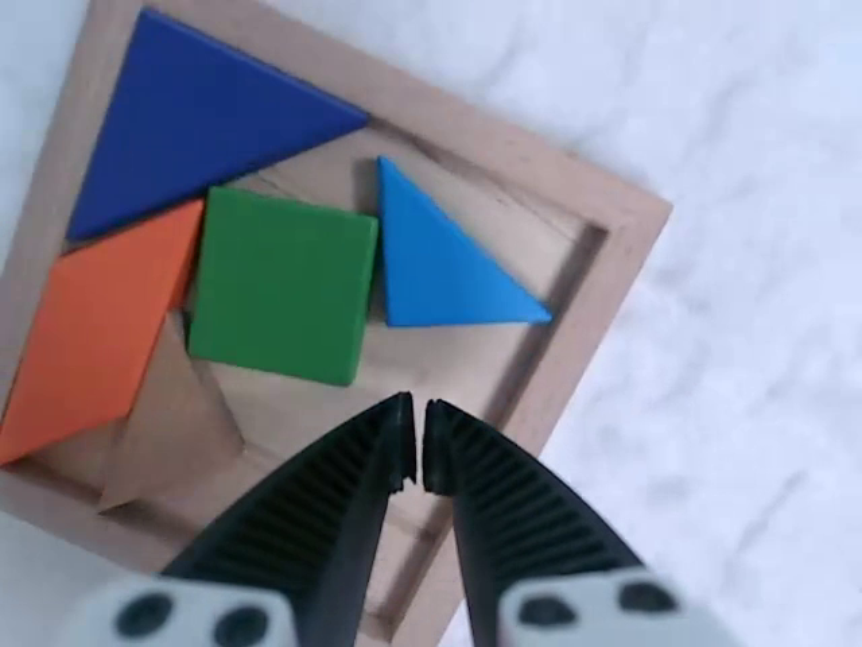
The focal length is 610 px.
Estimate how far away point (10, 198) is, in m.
0.130
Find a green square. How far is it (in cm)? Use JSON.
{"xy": [283, 283], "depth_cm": 12.5}
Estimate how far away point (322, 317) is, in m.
0.125
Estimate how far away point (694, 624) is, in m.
0.070
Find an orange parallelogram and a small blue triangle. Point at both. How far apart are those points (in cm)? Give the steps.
Orange parallelogram: pixel (94, 330), depth ≈ 13.1 cm
Small blue triangle: pixel (439, 264), depth ≈ 12.1 cm
Difference across the image ≈ 7.5 cm
Depth difference = 13.1 - 12.1 = 1.0 cm
Total distance = √(difference across the image² + depth difference²) = √(7.5² + 1.0²) = 7.6 cm
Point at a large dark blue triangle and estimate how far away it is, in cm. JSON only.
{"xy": [204, 116], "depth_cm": 11.9}
